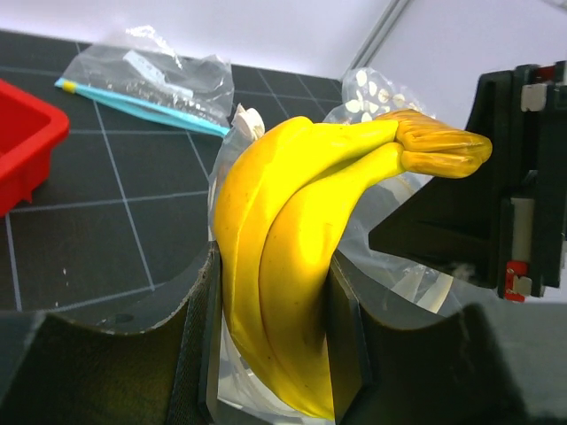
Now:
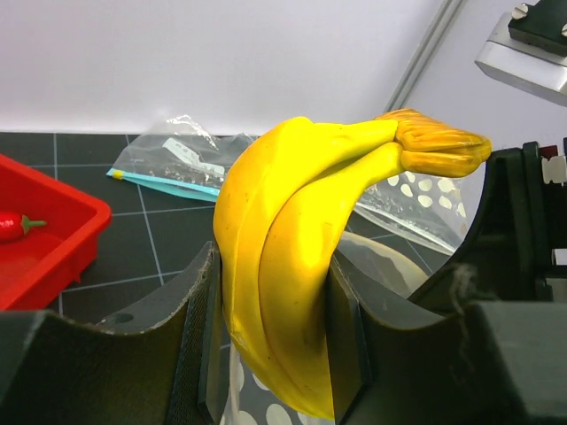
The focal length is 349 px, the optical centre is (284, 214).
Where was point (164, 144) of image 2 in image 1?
[125, 57]
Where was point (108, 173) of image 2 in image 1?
[57, 83]
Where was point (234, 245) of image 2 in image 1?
moved
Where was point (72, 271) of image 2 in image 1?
[21, 188]
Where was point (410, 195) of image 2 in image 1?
hidden
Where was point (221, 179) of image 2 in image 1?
[190, 105]
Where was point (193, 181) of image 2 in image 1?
[159, 103]
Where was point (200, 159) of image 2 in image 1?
[166, 80]
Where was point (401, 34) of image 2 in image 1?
out of view
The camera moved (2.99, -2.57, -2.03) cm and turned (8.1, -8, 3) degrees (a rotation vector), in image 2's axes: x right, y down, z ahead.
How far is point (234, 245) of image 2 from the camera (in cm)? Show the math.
Same point in image 1: it moved, so can't triangulate
Depth ≈ 12.1 cm
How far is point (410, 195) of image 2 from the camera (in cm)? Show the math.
Same point in image 1: hidden, so can't triangulate
Depth ≈ 66.3 cm
